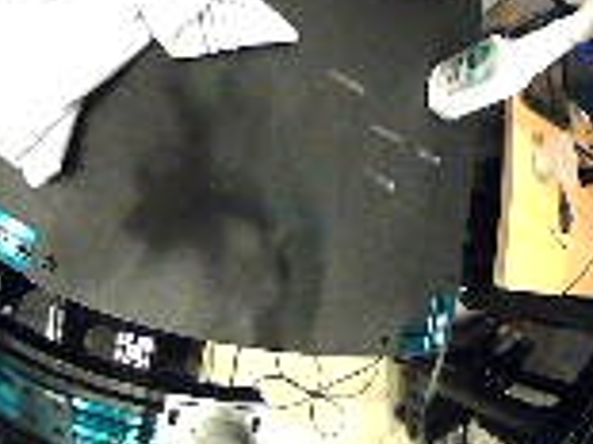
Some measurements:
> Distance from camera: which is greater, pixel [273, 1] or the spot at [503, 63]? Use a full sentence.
Comparing the spot at [503, 63] and pixel [273, 1], the more distant object is pixel [273, 1].
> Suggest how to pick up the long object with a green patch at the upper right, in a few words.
Grip it gently around its narrow part.
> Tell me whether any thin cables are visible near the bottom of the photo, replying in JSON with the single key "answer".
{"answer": "yes"}
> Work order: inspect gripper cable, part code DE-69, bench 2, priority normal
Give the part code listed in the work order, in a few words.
DE-69
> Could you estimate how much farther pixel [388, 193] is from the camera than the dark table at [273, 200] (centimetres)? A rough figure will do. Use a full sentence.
Taking the dark table at [273, 200] as the reference, pixel [388, 193] is farther away by 5 centimetres.
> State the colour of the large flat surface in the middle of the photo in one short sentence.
The surface is dark grey.
